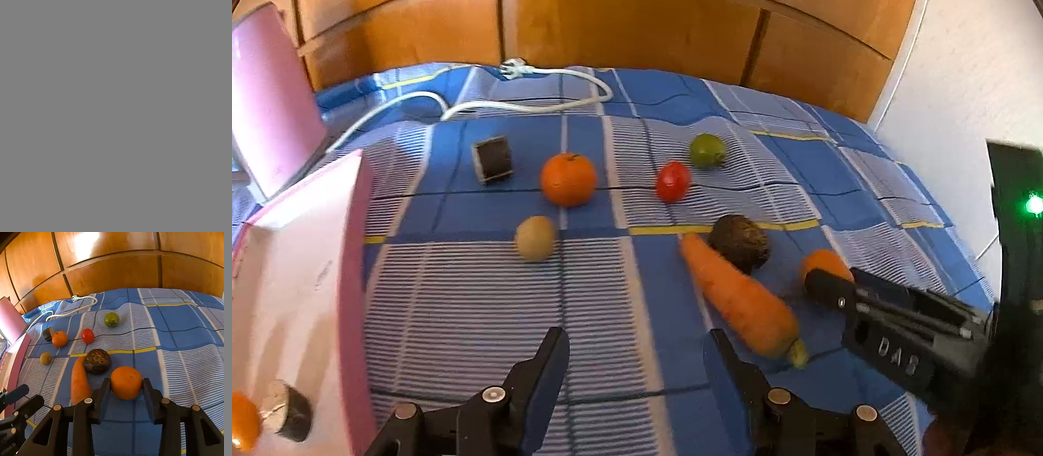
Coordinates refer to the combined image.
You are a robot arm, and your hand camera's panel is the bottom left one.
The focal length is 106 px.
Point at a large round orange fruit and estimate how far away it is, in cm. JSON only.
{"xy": [126, 383], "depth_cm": 9.8}
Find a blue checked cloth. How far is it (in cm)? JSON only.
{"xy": [197, 339], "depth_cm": 16.8}
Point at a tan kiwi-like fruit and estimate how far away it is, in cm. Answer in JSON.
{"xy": [45, 358], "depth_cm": 17.1}
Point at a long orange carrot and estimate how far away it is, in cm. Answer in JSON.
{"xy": [79, 380], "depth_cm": 12.7}
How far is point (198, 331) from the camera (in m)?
0.18
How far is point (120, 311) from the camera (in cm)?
24.5
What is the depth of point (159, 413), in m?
0.07
